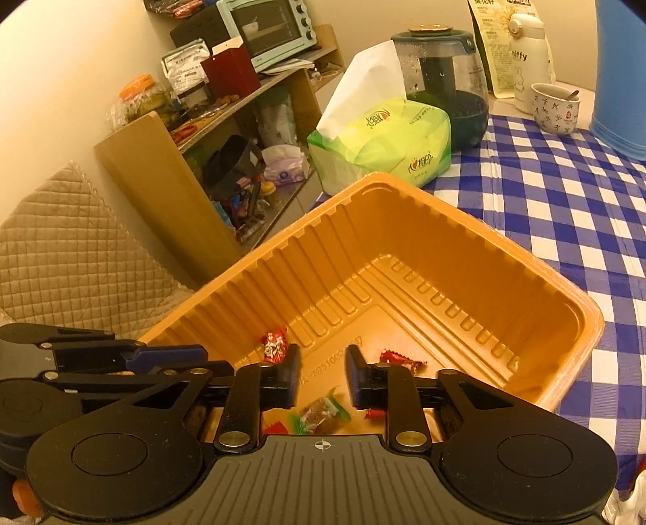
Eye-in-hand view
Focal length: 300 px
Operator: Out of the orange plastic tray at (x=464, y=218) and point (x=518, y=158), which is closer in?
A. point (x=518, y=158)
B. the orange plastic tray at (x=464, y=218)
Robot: B. the orange plastic tray at (x=464, y=218)
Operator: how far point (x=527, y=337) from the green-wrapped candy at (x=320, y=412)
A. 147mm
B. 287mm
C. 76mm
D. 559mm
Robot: A. 147mm
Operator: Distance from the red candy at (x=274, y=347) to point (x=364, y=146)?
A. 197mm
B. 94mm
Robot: A. 197mm
